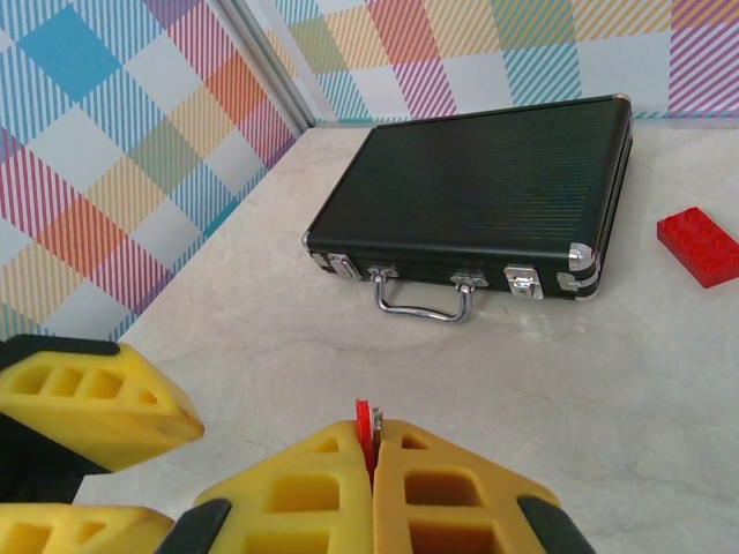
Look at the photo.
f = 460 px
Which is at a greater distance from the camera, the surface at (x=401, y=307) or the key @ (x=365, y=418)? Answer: The surface at (x=401, y=307)
